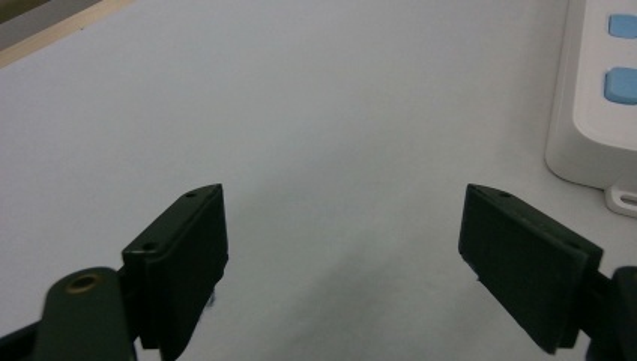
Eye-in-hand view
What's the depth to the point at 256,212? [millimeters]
165 mm.
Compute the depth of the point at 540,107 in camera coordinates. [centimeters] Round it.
17 cm.
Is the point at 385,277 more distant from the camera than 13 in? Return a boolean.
False
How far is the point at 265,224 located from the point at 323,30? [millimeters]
158 mm.
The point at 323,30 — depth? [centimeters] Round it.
24 cm.
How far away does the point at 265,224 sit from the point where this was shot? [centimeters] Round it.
16 cm.
